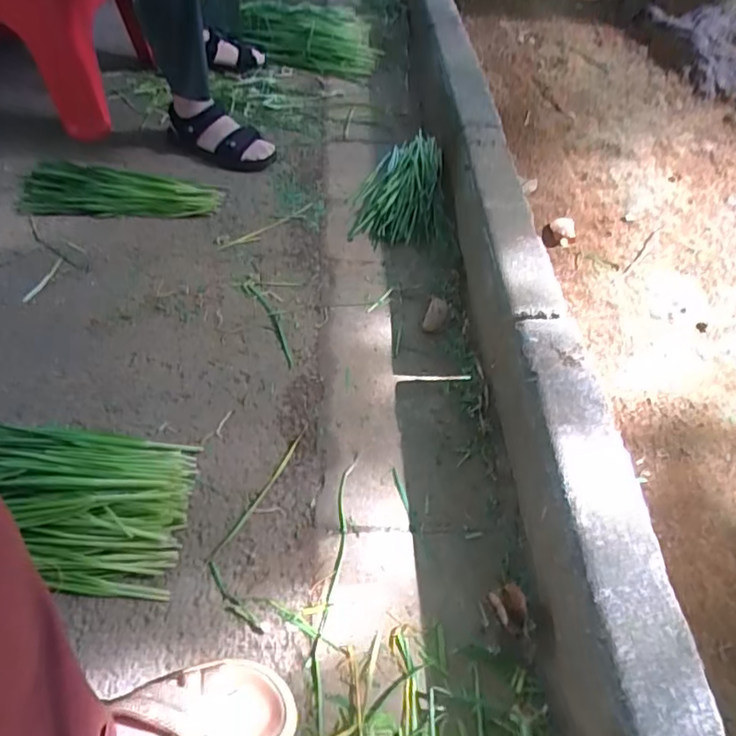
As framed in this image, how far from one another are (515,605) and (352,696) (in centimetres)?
19.7

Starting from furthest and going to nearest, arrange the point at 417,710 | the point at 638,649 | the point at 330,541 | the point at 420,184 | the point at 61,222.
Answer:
the point at 420,184
the point at 61,222
the point at 330,541
the point at 417,710
the point at 638,649

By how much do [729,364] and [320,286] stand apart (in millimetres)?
674

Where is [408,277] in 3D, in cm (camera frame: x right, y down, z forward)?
(7.1, -15.8, 100.6)

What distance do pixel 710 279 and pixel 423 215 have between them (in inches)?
21.15

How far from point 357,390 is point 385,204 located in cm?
42.5

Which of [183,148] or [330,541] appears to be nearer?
[330,541]

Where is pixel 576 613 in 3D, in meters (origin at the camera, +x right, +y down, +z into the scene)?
(0.206, 0.242, 0.571)

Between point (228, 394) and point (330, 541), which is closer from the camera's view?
point (330, 541)

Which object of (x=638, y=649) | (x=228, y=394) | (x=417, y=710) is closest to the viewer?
(x=638, y=649)

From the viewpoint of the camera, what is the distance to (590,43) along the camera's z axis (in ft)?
5.17

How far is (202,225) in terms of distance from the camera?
105.3 cm

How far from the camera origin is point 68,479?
0.63 meters

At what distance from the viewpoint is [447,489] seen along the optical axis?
2.452ft

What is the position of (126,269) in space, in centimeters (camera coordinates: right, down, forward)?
(-39.7, -16.3, 95.3)

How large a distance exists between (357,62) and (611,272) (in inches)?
36.16

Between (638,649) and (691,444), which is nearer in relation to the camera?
(638,649)

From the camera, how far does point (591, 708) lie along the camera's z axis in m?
0.53

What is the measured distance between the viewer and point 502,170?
0.99 meters

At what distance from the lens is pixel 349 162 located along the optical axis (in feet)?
4.00

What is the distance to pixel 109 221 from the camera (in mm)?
1014

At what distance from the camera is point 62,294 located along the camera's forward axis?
90.2 centimetres

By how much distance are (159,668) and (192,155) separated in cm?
95.4
